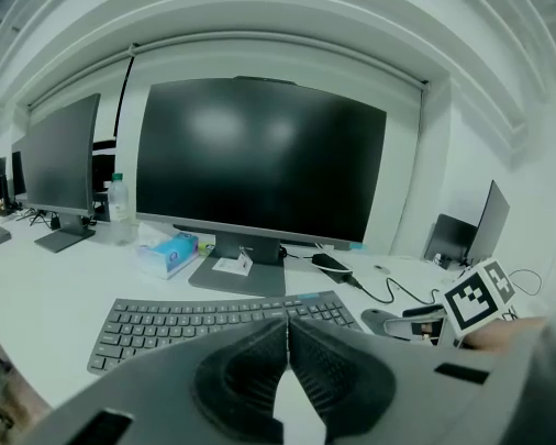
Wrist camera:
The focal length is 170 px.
Input: The spot at pixel (430, 181) is less than 30 centimeters from camera, true? Return a boolean.
Output: False
Input: Quick one: depth of the spot at pixel (232, 288)? Use cm.
Output: ~31.7 centimeters
Input: Which one is deeper in the image, the spot at pixel (349, 88) or the spot at pixel (270, 91)?
Output: The spot at pixel (349, 88)
